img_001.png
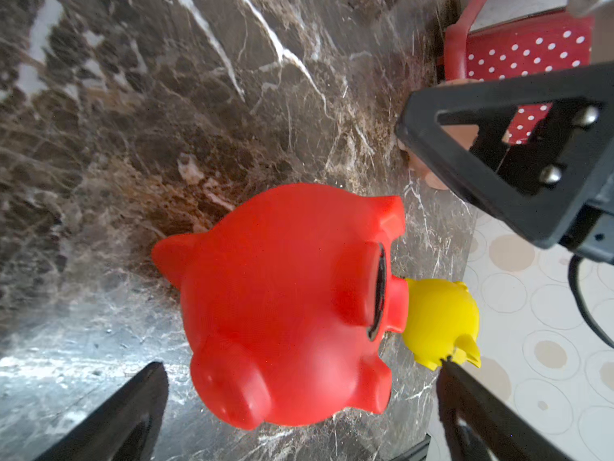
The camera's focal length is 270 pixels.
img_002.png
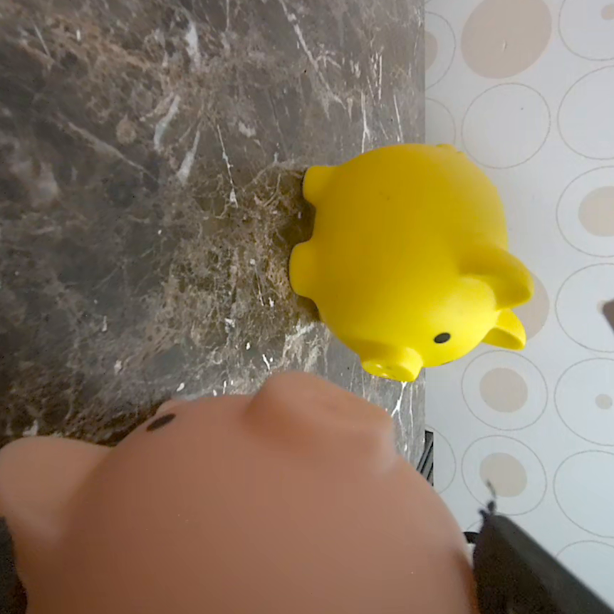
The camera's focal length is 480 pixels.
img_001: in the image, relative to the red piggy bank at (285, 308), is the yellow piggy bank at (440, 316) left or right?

Right

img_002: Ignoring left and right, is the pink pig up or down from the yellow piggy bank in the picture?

Down

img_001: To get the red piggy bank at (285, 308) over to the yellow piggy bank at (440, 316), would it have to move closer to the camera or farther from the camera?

Farther

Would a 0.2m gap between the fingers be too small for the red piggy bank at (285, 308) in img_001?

No

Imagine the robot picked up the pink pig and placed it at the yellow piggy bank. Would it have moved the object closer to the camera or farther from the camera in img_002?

Farther

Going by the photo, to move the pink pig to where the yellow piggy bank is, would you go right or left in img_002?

Right

